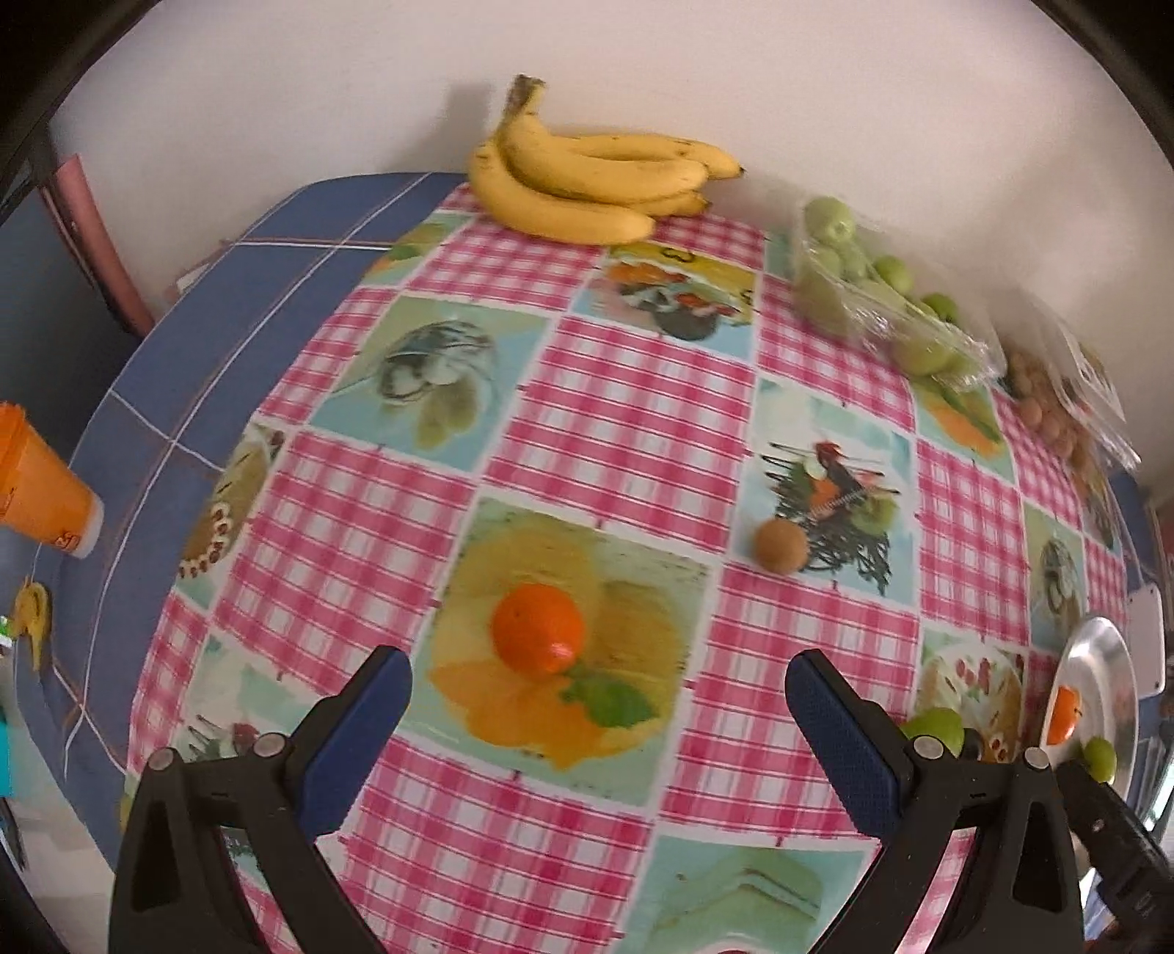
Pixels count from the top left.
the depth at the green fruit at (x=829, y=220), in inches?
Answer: 9.8in
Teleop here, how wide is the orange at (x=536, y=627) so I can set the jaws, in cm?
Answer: 3.5cm
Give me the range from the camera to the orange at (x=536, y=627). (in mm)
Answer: 161mm
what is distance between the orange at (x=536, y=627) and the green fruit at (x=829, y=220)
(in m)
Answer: 0.336m
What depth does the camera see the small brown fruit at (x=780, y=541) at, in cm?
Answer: 19.0cm
